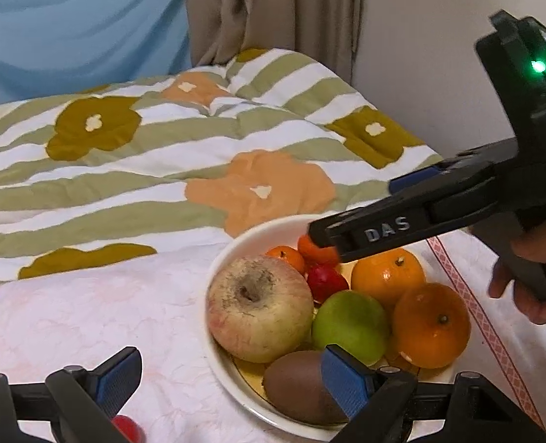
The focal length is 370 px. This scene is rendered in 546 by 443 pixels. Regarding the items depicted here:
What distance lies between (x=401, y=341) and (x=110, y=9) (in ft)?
4.70

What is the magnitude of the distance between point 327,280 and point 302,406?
111 mm

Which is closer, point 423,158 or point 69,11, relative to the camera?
point 423,158

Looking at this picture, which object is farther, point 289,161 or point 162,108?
point 162,108

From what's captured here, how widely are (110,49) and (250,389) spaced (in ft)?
4.60

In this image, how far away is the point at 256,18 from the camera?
1069 mm

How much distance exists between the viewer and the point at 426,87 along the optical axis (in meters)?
1.06

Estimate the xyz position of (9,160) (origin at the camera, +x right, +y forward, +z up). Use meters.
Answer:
(-0.661, 0.756, 0.180)

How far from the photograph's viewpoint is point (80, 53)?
1172 millimetres

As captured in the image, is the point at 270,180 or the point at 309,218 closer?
the point at 309,218

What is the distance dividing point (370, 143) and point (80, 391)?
881mm

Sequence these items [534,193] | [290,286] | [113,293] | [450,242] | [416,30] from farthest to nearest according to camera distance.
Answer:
[416,30], [450,242], [113,293], [290,286], [534,193]

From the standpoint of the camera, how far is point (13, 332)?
0.26 meters

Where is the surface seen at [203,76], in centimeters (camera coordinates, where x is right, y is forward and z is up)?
(-21.6, 112.8, 48.2)

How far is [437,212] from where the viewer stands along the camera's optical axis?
0.15 m

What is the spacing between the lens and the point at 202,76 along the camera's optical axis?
1.13 meters

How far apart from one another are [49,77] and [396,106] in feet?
4.29

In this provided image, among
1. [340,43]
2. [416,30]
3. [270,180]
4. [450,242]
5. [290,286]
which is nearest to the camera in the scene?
[290,286]

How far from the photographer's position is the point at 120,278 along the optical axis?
0.31 m

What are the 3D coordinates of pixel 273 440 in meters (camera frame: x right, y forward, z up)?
(0.003, 0.217, -0.147)

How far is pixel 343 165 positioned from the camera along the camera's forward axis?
2.550ft

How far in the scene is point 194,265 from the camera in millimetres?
335

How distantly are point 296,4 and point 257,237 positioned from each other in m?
1.19
